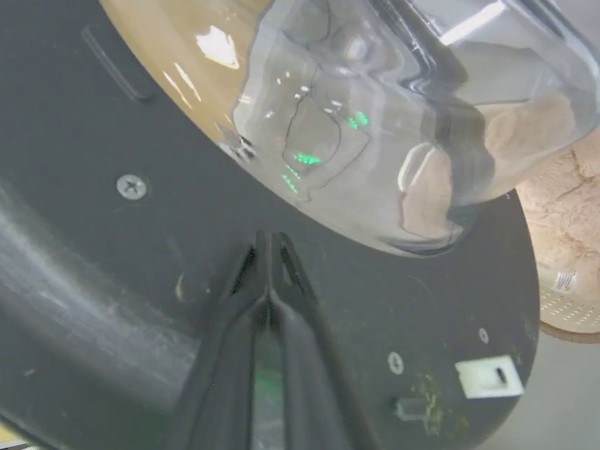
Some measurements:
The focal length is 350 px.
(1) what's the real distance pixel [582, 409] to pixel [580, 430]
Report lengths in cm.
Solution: 2.8 cm.
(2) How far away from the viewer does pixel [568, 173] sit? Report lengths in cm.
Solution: 41.1 cm.
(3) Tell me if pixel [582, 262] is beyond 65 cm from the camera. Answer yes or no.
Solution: No.
